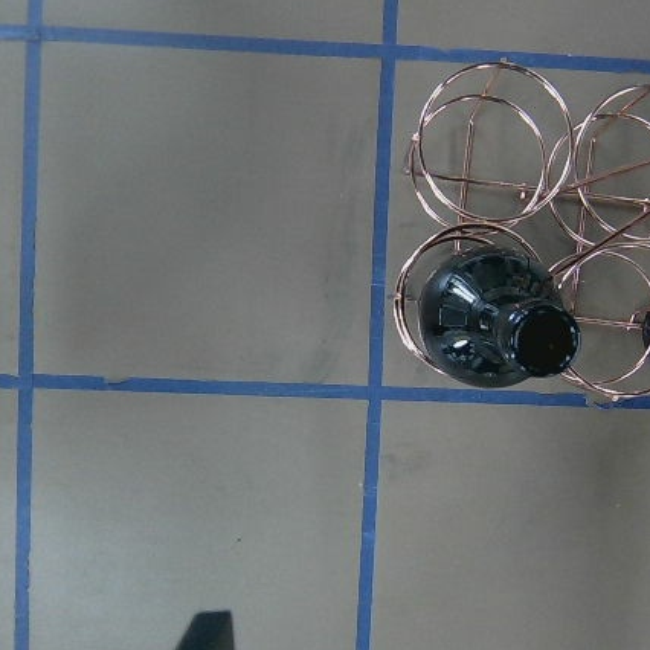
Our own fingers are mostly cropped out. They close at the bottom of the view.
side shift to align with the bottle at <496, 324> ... Right 3 centimetres.
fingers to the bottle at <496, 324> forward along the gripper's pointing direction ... 12 centimetres.
